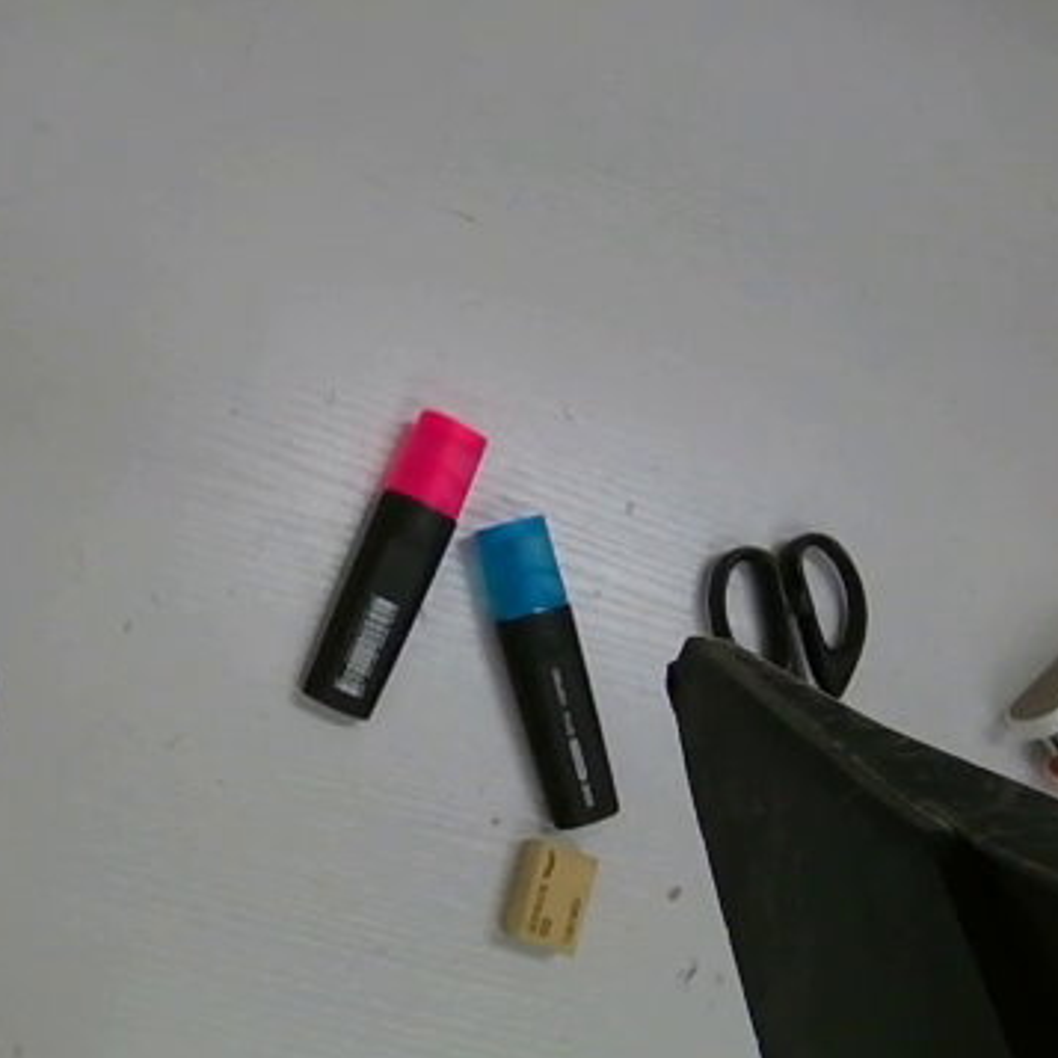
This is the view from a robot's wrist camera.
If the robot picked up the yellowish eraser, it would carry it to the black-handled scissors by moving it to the right in the frame.
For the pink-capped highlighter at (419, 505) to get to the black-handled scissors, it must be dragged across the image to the right.
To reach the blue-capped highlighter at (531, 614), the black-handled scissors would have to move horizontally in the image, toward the left.
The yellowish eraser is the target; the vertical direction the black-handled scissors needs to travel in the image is down.
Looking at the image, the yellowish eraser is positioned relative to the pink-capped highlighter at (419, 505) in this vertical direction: down.
